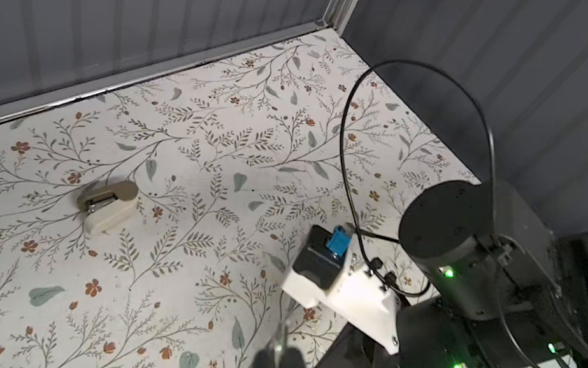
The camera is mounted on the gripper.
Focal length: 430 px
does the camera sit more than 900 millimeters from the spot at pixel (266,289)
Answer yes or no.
no
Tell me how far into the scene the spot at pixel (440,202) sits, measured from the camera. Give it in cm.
around 28.3 centimeters
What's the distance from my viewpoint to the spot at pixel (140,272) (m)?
around 0.488 meters
